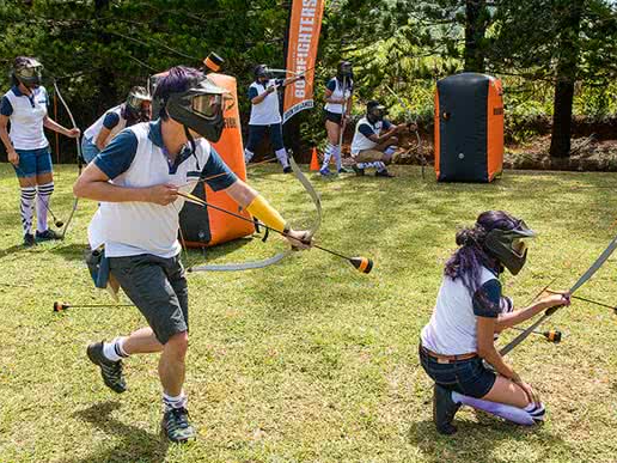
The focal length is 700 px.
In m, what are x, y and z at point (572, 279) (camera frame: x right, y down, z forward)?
(2.29, 0.41, 6.10)

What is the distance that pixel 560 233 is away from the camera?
7653 millimetres

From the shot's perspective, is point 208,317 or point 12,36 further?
point 12,36

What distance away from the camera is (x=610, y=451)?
348 centimetres

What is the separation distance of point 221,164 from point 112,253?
74 cm

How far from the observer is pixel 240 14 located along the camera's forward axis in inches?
576

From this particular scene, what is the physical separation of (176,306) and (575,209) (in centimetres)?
688

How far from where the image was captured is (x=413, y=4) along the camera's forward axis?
14.1m

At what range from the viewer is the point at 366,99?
15.6 m

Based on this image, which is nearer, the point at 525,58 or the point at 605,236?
the point at 605,236

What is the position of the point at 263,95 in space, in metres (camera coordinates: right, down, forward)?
(-0.77, -2.33, 11.89)

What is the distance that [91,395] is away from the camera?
4.11m

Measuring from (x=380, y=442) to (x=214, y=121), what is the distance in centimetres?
182

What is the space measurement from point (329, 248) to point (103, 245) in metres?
3.97

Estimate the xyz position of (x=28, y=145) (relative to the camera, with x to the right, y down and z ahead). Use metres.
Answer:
(-2.96, -0.91, 7.27)

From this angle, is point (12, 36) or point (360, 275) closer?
point (360, 275)

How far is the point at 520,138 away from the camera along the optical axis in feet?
53.5

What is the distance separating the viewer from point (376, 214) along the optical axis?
888 centimetres

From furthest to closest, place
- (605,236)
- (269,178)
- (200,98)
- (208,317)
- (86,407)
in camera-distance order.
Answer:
(269,178), (605,236), (208,317), (86,407), (200,98)

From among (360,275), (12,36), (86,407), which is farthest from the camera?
(12,36)

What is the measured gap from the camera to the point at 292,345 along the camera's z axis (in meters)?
4.78

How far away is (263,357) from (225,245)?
2.93 meters

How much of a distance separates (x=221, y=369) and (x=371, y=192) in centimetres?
643
